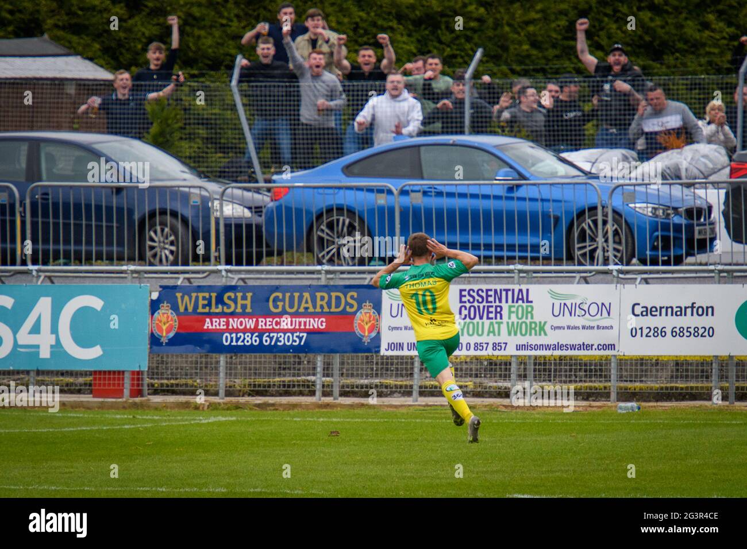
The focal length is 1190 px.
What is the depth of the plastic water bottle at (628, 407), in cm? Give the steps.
Edge pixels: (616, 408), (640, 406)
True size ≈ 26.7 cm
Apparent size = √((640 − 616)² + (408 − 406)²) = 24 px
Distance = focal length × true size ÷ apparent size = 1190 × 26.7 ÷ 24 = 1323.9 cm
